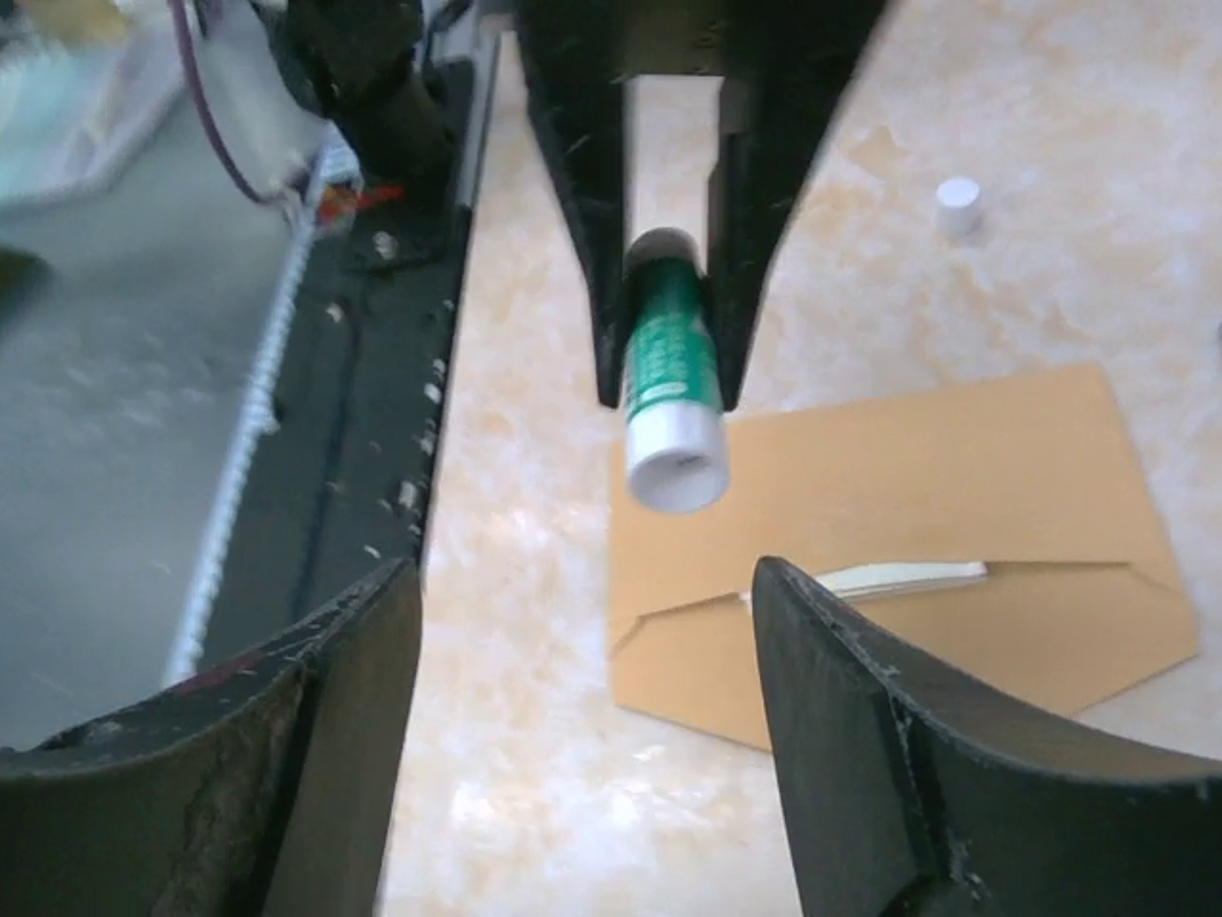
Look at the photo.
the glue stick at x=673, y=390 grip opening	18 mm
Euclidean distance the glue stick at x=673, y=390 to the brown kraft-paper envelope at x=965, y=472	234 mm
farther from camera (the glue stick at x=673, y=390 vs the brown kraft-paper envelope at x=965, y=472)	The brown kraft-paper envelope
